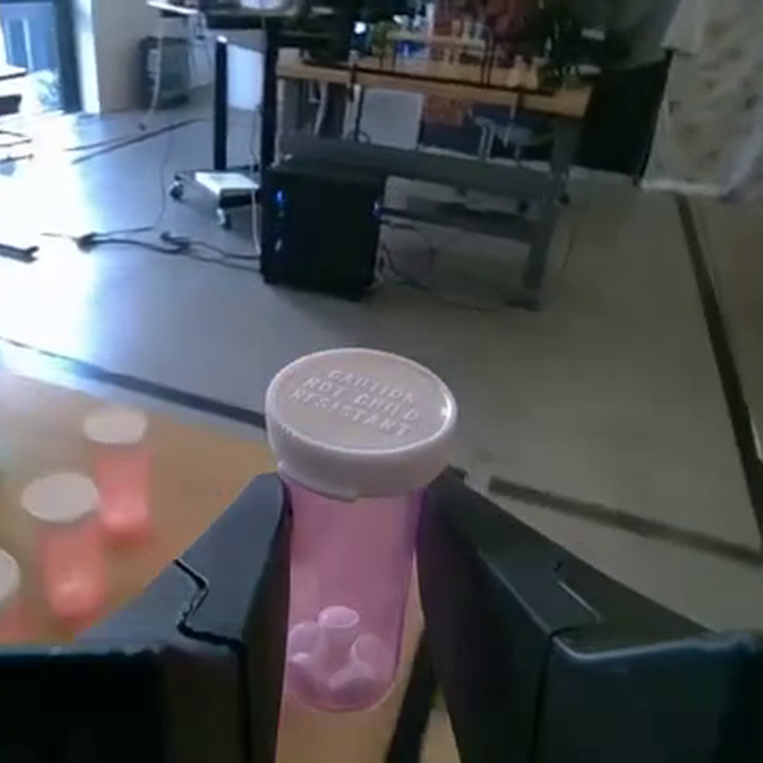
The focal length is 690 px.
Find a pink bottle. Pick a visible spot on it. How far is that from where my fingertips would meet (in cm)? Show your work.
Where the fingertips would meet: at (358, 500), depth ≈ 10.9 cm
Pink bottle: at (359, 405), depth ≈ 9.5 cm
Forward = object depth − fingertip depth = 9.5 − 10.9 = -1.4 cm
Right of the fingertips ≈ -0.1 cm
Down from the fingertips ≈ -1.5 cm
Total distance = √(forward² + right² + down²) = √((-1.4)² + (-0.1)² + (-1.5)²) = 2.1 cm
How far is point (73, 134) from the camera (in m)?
4.818
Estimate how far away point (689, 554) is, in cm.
177.5
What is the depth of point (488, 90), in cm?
267.0
